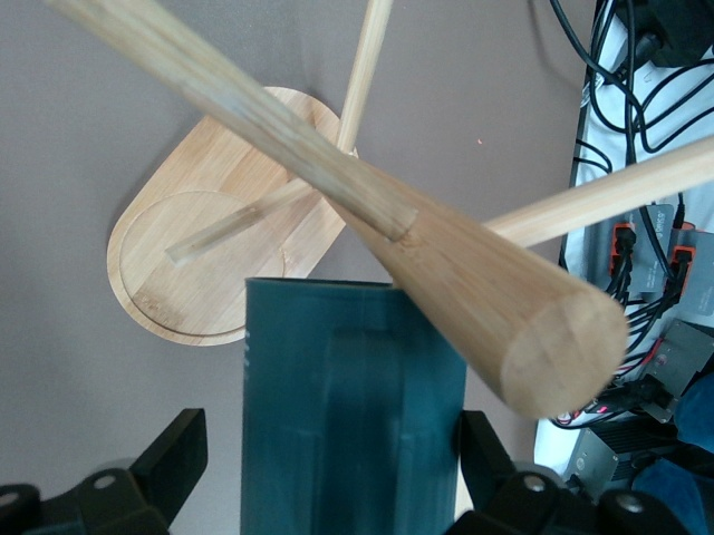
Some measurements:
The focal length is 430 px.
Locate the cup and estimate the distance from the camera (cm). (Use not visible if it's out of view.)
=> (351, 414), 11.1 cm
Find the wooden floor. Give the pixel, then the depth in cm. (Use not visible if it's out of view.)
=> not visible
